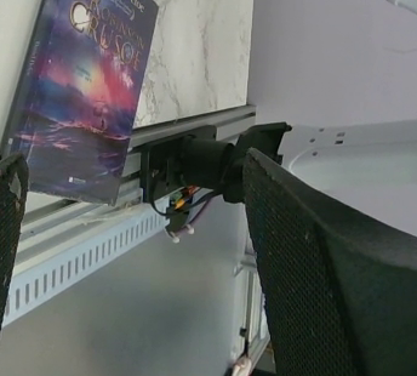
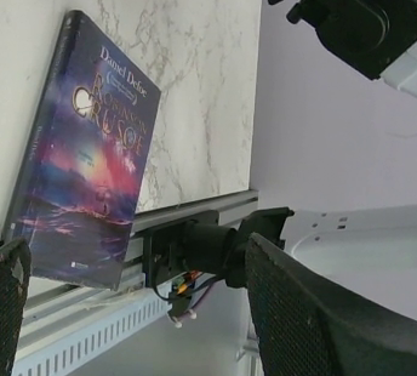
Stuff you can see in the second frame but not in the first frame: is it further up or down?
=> Up.
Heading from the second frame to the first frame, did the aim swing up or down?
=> Down.
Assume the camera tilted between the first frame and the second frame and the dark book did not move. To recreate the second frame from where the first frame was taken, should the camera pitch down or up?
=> Up.
